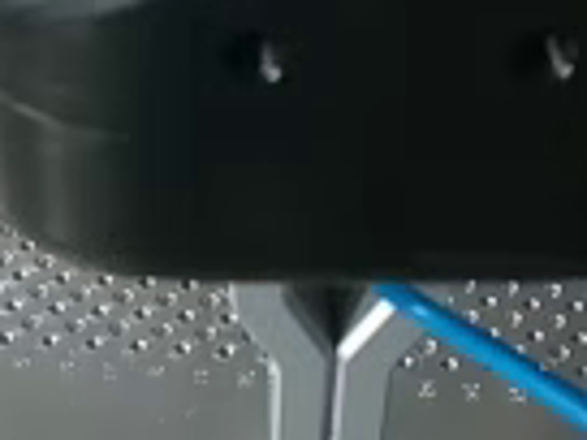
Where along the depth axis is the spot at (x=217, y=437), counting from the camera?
Around 54.7cm.
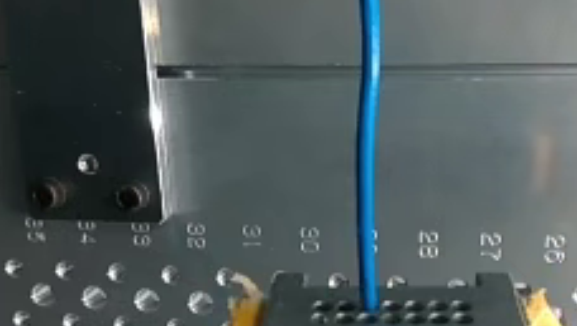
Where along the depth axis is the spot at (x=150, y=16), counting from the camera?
Around 25.1cm.
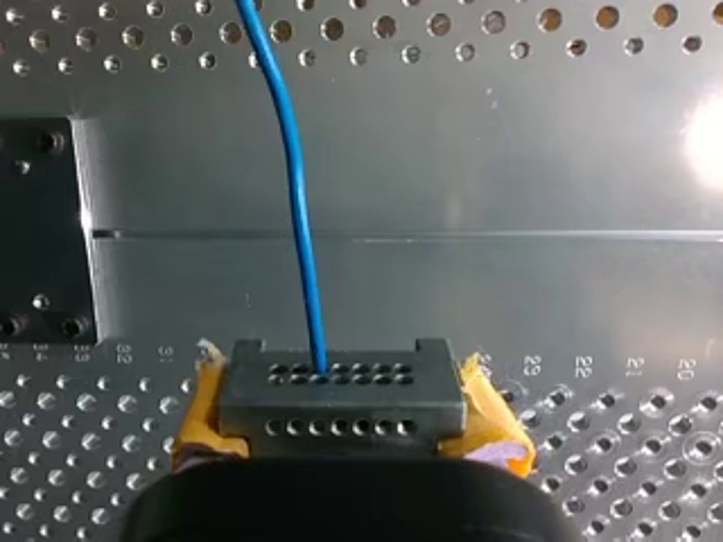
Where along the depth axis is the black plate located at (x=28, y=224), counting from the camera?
Around 29.0cm.
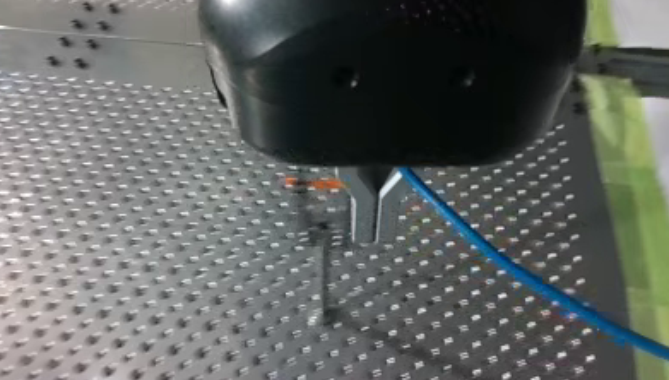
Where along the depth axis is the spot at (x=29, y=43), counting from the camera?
Around 55.8cm.
